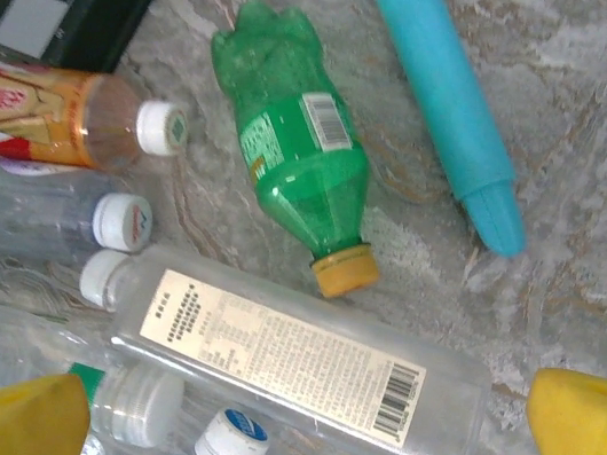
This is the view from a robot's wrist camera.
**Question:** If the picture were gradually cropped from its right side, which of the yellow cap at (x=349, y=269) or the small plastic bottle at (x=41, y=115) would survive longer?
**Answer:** the small plastic bottle

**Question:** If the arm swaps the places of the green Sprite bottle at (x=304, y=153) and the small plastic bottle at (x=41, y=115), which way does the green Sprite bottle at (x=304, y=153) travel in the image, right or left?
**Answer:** left

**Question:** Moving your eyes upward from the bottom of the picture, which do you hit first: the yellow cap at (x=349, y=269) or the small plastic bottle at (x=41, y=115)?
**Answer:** the yellow cap

